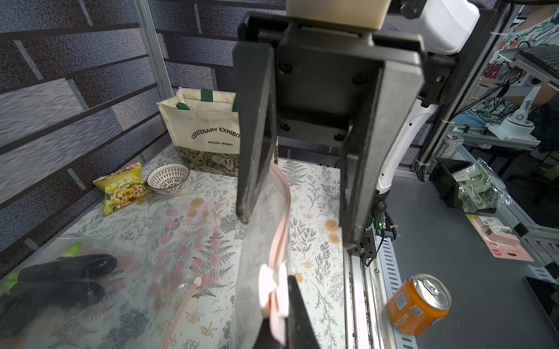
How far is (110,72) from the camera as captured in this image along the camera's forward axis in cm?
59.6

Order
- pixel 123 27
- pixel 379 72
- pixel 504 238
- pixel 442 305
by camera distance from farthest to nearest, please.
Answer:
pixel 123 27
pixel 504 238
pixel 442 305
pixel 379 72

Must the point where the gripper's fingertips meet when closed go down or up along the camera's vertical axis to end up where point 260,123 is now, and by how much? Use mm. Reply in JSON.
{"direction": "up", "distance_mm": 74}

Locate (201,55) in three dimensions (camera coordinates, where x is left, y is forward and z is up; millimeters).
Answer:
(288, 699, 393)

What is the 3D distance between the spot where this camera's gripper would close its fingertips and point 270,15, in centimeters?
13.8

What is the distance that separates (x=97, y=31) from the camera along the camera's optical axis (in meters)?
0.547

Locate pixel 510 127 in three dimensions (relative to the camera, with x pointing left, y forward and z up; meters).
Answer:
(-1.195, 1.025, 0.223)

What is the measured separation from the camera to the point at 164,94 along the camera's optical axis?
2.594 feet

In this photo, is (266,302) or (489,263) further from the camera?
(489,263)

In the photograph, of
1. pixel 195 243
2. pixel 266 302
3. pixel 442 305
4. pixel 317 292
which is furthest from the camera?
pixel 195 243

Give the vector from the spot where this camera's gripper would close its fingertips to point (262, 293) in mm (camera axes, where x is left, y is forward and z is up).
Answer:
(8, -21, 8)

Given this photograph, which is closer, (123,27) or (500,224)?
(500,224)

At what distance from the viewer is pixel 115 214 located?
1.786 feet

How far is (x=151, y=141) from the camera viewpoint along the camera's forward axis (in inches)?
30.46

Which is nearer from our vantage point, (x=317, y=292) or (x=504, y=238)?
(x=317, y=292)

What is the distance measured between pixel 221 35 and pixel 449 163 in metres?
0.873

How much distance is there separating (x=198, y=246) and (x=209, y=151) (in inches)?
11.47

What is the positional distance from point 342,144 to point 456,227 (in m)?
0.658

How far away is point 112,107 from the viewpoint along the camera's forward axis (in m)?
0.614

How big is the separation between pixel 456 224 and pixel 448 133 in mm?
299

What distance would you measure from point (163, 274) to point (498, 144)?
4.850 ft

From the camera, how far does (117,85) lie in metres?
0.618

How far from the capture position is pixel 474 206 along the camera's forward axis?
56.8cm

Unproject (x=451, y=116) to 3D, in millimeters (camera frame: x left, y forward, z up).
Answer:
(-527, 611, 167)

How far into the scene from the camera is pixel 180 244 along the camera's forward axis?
0.491 m

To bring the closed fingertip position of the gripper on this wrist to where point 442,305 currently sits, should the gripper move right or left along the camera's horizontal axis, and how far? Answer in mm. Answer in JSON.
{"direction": "right", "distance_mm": 255}

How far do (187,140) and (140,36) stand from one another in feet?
1.269
